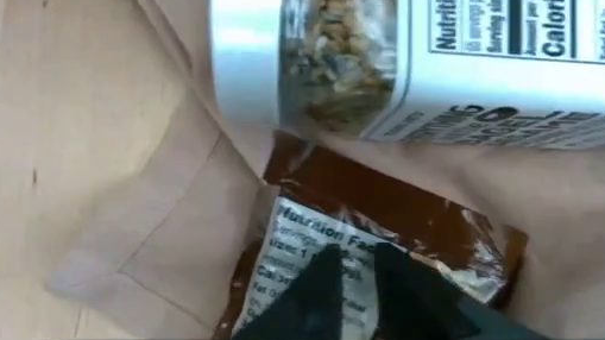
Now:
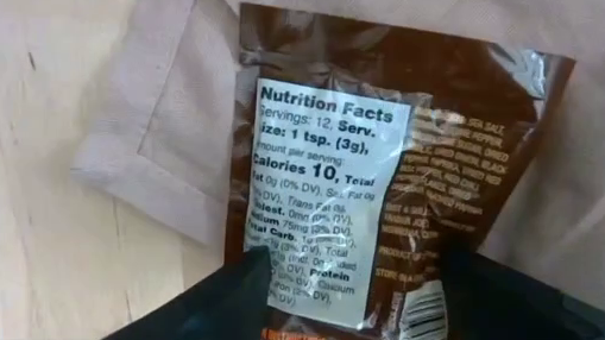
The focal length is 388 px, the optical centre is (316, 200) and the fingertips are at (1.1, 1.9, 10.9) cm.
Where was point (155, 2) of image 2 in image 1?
[172, 152]
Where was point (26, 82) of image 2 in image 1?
[23, 198]
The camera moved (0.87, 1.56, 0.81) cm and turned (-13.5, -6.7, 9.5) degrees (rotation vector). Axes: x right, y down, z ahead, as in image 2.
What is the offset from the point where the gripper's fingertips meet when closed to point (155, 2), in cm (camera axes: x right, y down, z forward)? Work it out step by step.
Match in image 1: (172, 152)
Lens distortion: small
Without the rotation = (172, 152) rotated by (13.5, 6.7, -9.5) degrees = (202, 80)
Parallax in y = 80 - 2 = 78 px
Pixels from centre = 80 - 200 = -120 px
Depth = (focal length * move down - pixels from centre * move ahead) / parallax = (388 * 1.56 - (-120) * 0.81) / 78 = (605.28 - (-97.2)) / 78 = 702.48 / 78 = 9.0 cm
Right of the camera = (x - centre x) * depth / focal length = (155 - 316) * 9.0 / 388 = -3.7 cm
Down from the camera = (y - centre y) * depth / focal length = (2 - 200) * 9.0 / 388 = -4.6 cm
From the fingertips = (right, down, depth) - fingertips = (-3.7, -4.6, 9.0) - (1.1, 1.9, 10.9) = (-4.8, -6.5, -1.9) cm
Would closing now pinch that exact spot? no
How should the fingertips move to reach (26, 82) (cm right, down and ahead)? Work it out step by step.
Match in image 1: (23, 198)
Lens distortion: small
Without the rotation = (23, 198) rotated by (13.5, 6.7, -9.5) degrees = (81, 151)
Parallax in y = 151 - 82 = 69 px
Pixels from centre = 151 - 200 = -49 px
Depth = (focal length * move down - pixels from centre * move ahead) / parallax = (388 * 1.56 - (-49) * 0.81) / 69 = (605.28 - (-39.69)) / 69 = 644.97 / 69 = 9.3 cm
Right of the camera = (x - centre x) * depth / focal length = (26 - 316) * 9.3 / 388 = -7.0 cm
Down from the camera = (y - centre y) * depth / focal length = (82 - 200) * 9.3 / 388 = -2.8 cm
From the fingertips = (right, down, depth) - fingertips = (-7.0, -2.8, 9.3) - (1.1, 1.9, 10.9) = (-8.1, -4.7, -1.6) cm
Would closing now pinch that exact spot? no
